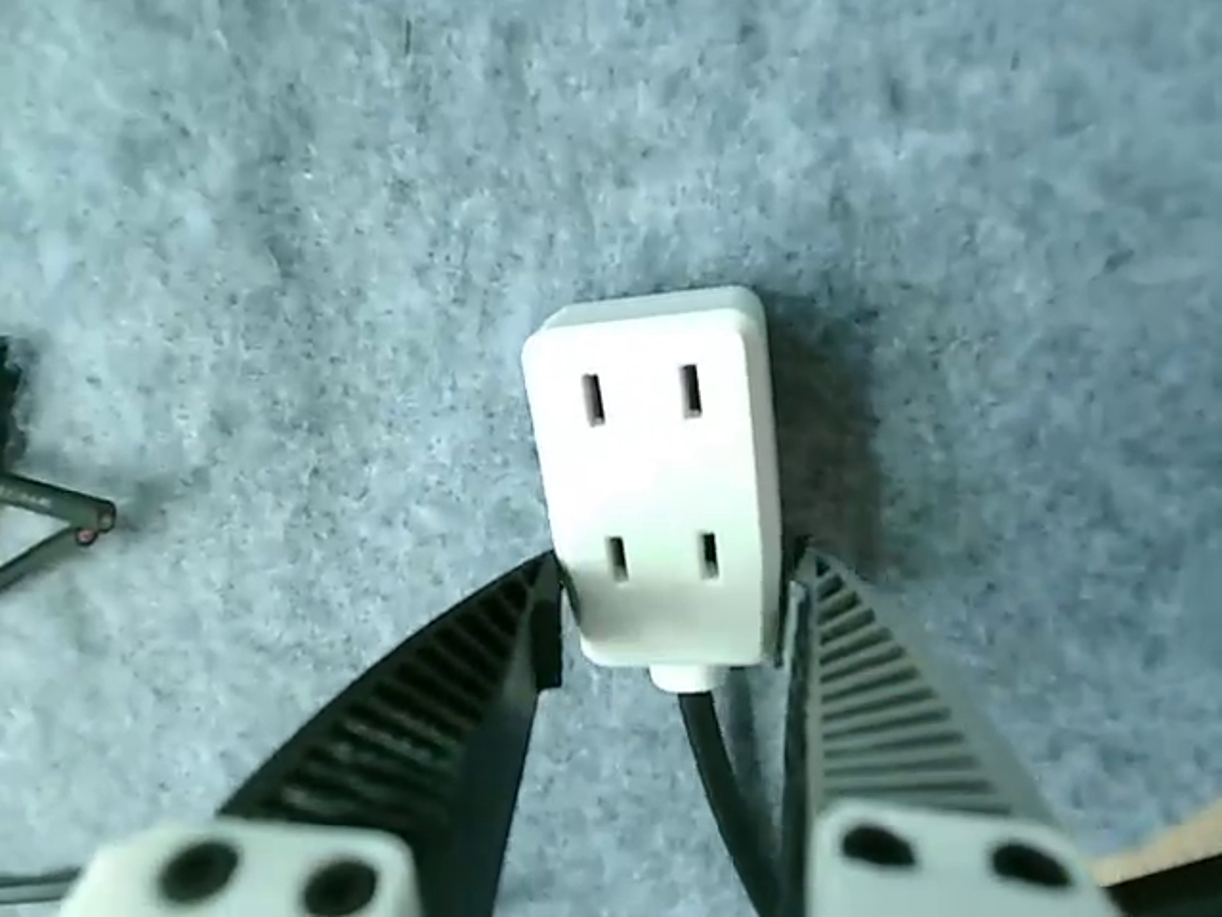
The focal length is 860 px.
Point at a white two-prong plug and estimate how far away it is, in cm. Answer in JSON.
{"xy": [646, 386], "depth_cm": 10.6}
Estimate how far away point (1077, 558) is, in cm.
11.6
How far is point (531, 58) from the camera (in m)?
0.11
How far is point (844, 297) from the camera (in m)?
0.11
